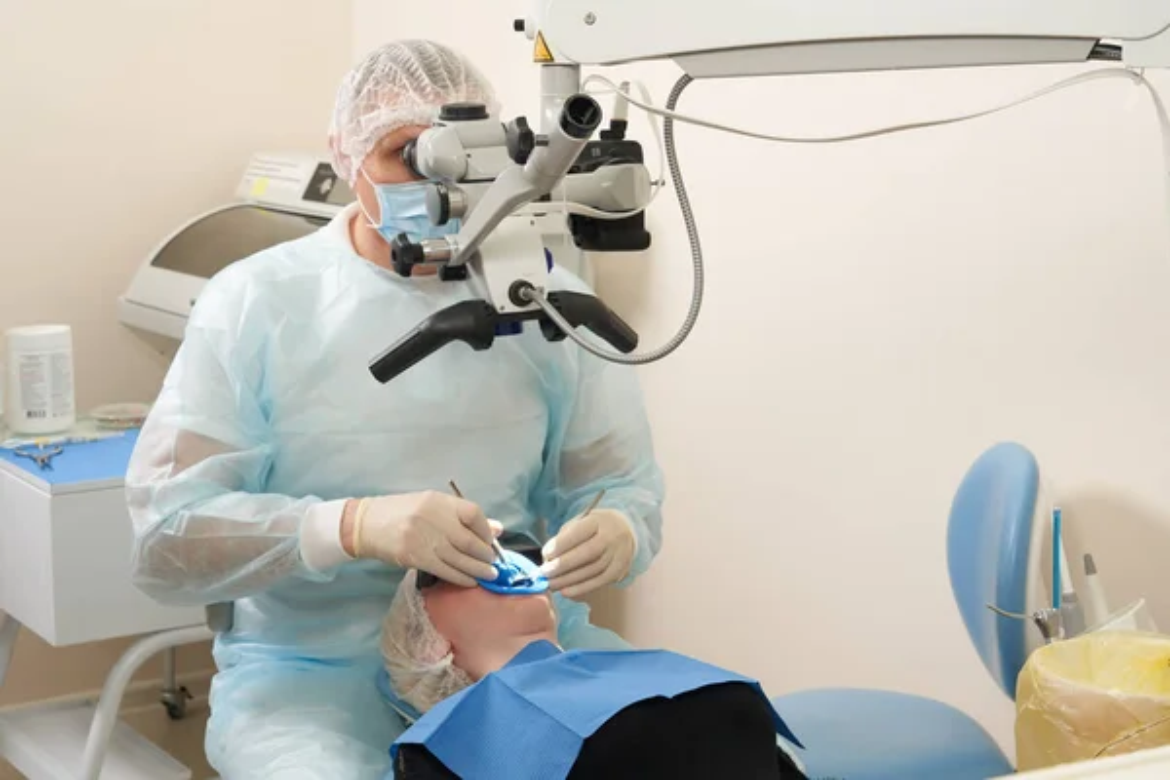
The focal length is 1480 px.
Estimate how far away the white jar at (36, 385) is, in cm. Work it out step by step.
Endpoints: (38, 324), (42, 434)
Actual size ≈ 18.9 cm
Size in pixels = √((42 − 38)² + (434 − 324)²) = 110 px
Distance from the camera = focal length × actual size / size in pixels = 1480 × 18.9 / 110 = 254.3 cm
